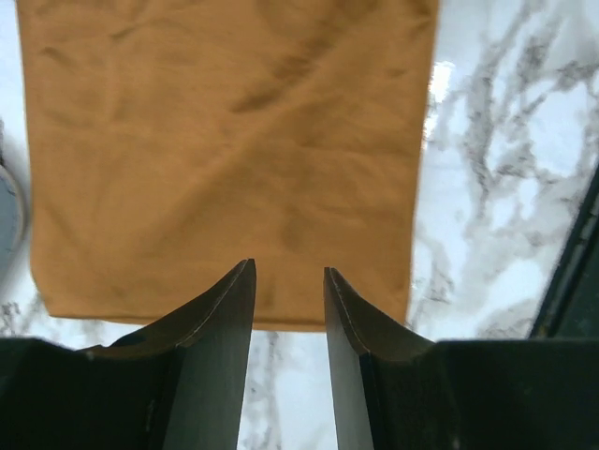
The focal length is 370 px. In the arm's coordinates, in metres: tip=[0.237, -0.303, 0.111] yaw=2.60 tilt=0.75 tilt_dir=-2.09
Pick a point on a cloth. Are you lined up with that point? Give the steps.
Cloth: pixel (209, 135)
Going straight down, the gripper lands at: (295, 240)
Gap right in the image ≈ -0.055 m
Gap up in the image ≈ 0.068 m
Image right, in the arm's axes = (cos(yaw), sin(yaw)) = (cos(2.60), sin(2.60)) = (-0.857, 0.516)
Image up, in the arm's axes = (-sin(yaw), cos(yaw)) = (-0.516, -0.857)
Move = gap right × image right + gap up × image up = -0.055 × (-0.857, 0.516) + 0.068 × (-0.516, -0.857) = (0.012, -0.087) m
New position = tip + move = (0.237, -0.303) + (0.012, -0.087) = (0.249, -0.390) m
Length of the move = √(0.012² + (-0.087)²) = 0.088 m
Lined up (within 0.02 m)? 0.088 ≥ 0.02, so no
